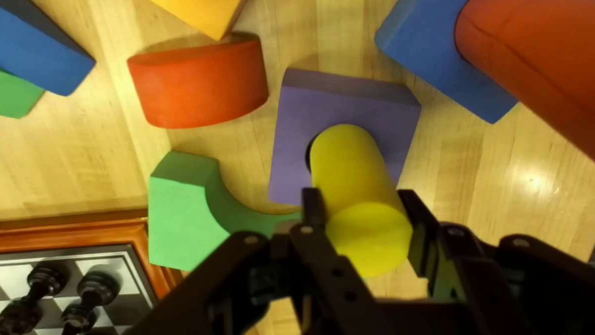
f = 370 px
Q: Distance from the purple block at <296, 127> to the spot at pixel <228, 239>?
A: 0.101 metres
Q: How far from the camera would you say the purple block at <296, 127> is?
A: 0.204 metres
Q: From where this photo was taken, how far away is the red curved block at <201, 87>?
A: 0.194 metres
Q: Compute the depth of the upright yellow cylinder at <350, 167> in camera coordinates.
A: 0.163 metres
